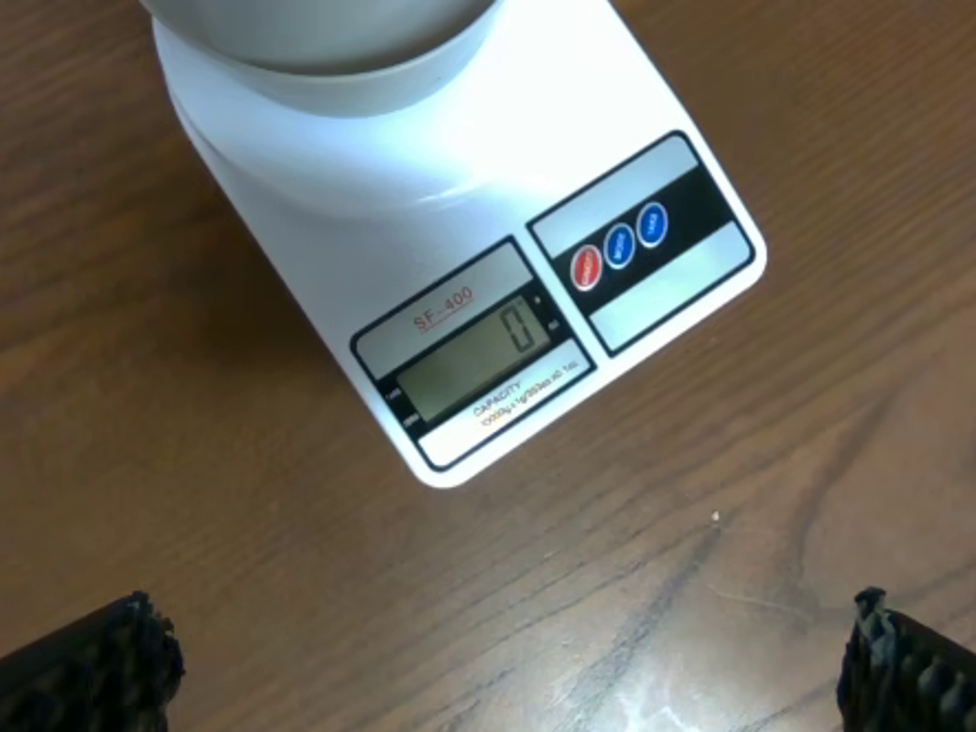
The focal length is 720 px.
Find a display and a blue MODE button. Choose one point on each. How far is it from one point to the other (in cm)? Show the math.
Display: pixel (505, 334), depth ≈ 24.8 cm
Blue MODE button: pixel (653, 221), depth ≈ 25.5 cm
Offset in the image plane ≈ 6.6 cm
Depth offset = 25.5 - 24.8 = 0.7 cm
Total distance = sqrt(offset in the image plane^2 + depth offset^2) = sqrt(6.6^2 + 0.7^2) = 6.6 cm
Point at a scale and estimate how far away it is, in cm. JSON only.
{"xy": [505, 232], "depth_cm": 24.8}
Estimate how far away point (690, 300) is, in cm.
25.7
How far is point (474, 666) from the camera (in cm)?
25.4
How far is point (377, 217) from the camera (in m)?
0.241
